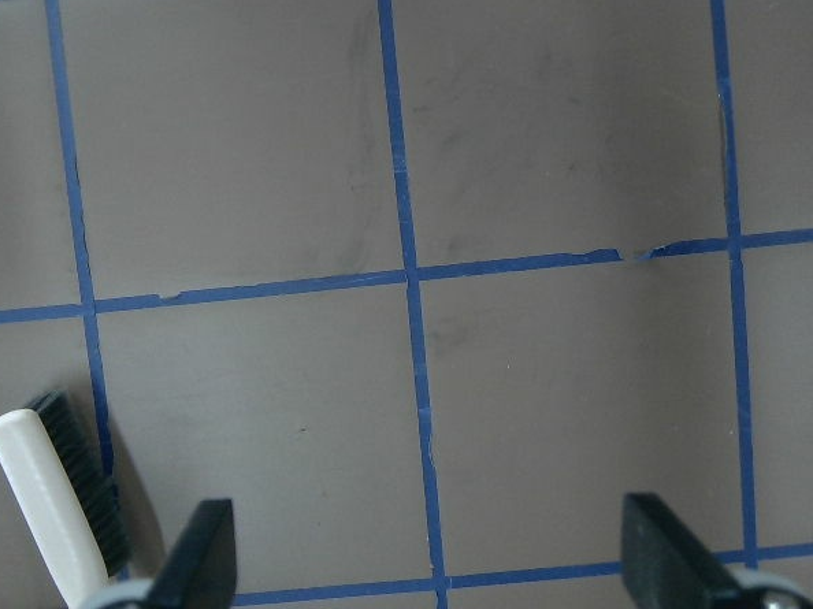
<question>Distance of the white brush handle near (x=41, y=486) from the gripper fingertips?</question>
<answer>372mm</answer>
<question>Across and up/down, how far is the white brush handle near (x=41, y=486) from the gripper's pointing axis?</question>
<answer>242mm to the left, then 107mm down</answer>
